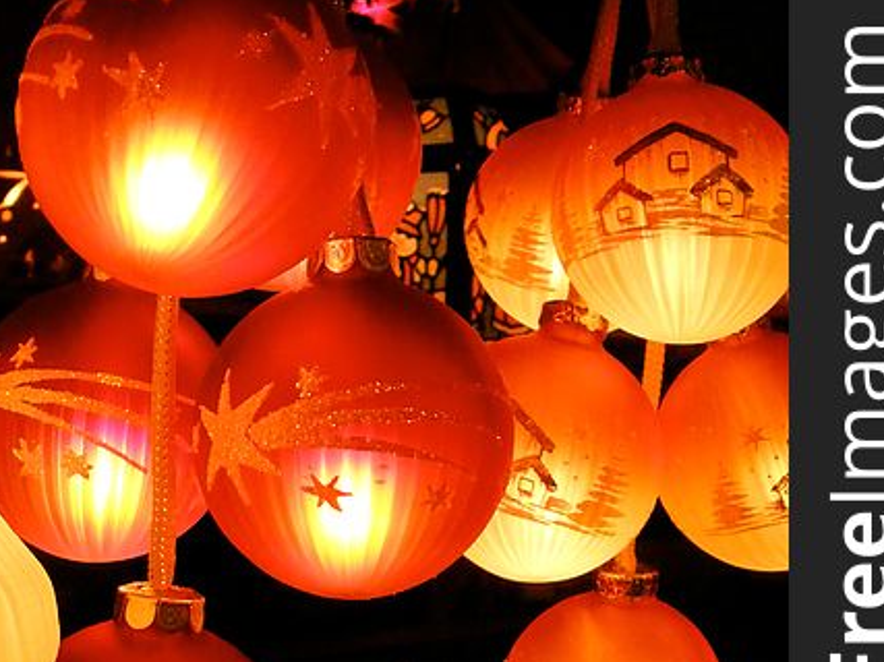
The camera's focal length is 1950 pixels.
Q1. Compute the real length of the metal ornament cap near x=350, y=257. Use a full sentence.
A1. The longest side of the metal ornament cap near x=350, y=257 is approximately 0.026 metres.

Q2. Estimate depth: the metal ornament cap near x=350, y=257. Use a full sentence.
A2. The distance from the camera to the metal ornament cap near x=350, y=257 comes out to 0.607 metres.

Q3. I'm wondering how far the metal ornament cap near x=350, y=257 is from the orange glass ball ornament near x=195, y=116. Use a full sentence.
A3. The metal ornament cap near x=350, y=257 lies at a distance from the orange glass ball ornament near x=195, y=116 of about 0.081 metres.

Q4. how far away is the orange glass ball ornament near x=195, y=116 from the camera in this shot
Use a full sentence.
A4. The estimated depth of the orange glass ball ornament near x=195, y=116 from the camera is 0.548 metres.

